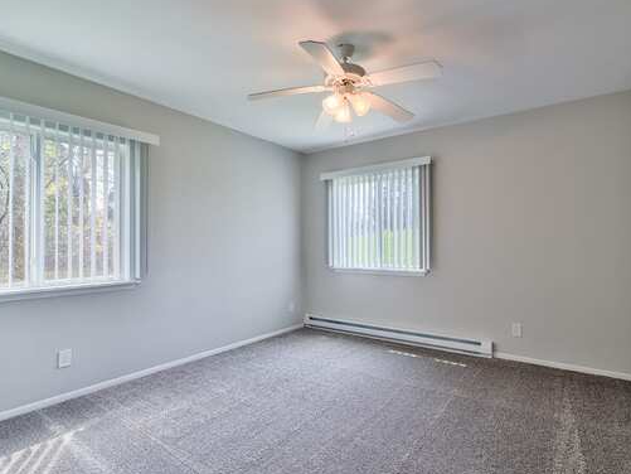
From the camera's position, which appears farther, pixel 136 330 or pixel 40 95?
pixel 136 330

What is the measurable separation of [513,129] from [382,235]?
169cm

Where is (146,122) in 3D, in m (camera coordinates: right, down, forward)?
(-1.42, -0.97, 3.19)

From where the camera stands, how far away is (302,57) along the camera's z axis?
7.95ft

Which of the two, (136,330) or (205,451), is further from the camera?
(136,330)

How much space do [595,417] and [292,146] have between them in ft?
12.8

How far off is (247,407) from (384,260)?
223cm

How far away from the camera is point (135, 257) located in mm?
3082

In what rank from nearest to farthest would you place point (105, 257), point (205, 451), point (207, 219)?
point (205, 451) < point (105, 257) < point (207, 219)

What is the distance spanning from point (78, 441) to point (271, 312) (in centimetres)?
240

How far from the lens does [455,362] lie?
3.28 metres

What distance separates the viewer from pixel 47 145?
103 inches

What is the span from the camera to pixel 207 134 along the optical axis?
367cm

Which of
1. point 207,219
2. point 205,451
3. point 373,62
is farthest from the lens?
point 207,219

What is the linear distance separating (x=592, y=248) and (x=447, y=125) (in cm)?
176

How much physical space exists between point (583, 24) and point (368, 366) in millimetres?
2903

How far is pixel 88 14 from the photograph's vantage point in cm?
206

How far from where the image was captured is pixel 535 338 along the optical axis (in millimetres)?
3156

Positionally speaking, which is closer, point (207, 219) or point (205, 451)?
point (205, 451)

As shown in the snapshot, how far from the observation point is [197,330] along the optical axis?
358 centimetres

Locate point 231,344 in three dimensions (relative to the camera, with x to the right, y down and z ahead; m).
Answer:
(-0.87, 1.13, 3.88)

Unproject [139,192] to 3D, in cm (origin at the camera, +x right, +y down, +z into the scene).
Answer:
(-144, -37, 309)

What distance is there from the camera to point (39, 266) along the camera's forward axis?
2578 millimetres
